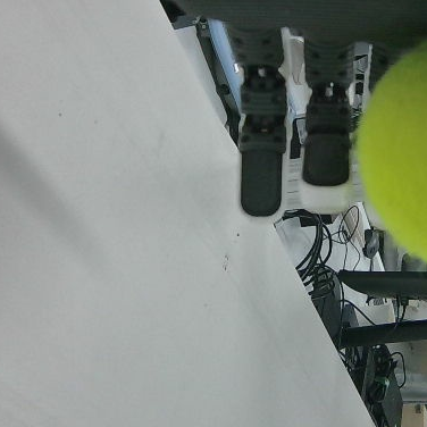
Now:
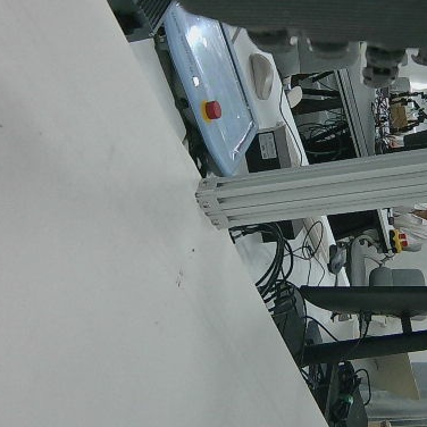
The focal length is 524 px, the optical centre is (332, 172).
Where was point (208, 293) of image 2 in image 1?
[252, 277]
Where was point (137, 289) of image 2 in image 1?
[187, 272]
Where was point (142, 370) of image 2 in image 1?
[192, 351]
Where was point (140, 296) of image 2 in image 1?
[189, 280]
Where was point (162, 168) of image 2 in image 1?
[208, 154]
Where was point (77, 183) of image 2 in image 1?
[131, 169]
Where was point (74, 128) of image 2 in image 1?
[127, 116]
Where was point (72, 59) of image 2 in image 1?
[124, 48]
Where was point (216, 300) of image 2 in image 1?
[259, 283]
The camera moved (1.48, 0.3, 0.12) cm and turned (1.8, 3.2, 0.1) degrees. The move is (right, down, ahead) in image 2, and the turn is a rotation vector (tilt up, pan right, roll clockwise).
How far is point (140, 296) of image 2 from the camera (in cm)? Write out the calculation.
Same point in image 1: (189, 280)
Lens distortion: small
With the camera's turn undone = (189, 280) rotated by (-1.8, -3.2, -0.1) degrees = (156, 300)
Parallax in x = 156 − 140 = 16 px
Pixels from centre = 156 − 332 = -176 px
Depth = (focal length × move right − pixels from centre × move ahead) ÷ parallax = (524 × 1.48 − (-176) × 0.12) ÷ 16 = (775.52 − (-21.12)) ÷ 16 = 796.64 ÷ 16 = 49.8 cm
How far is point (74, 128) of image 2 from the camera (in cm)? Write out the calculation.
Same point in image 1: (127, 116)
Lens distortion: small
With the camera's turn undone = (127, 116) rotated by (-1.8, -3.2, -0.1) degrees = (93, 132)
Parallax in x = 93 − 74 = 19 px
Pixels from centre = 93 − 332 = -239 px
Depth = (focal length × move right − pixels from centre × move ahead) ÷ parallax = (524 × 1.48 − (-239) × 0.12) ÷ 19 = (775.52 − (-28.68)) ÷ 19 = 804.2 ÷ 19 = 42.3 cm
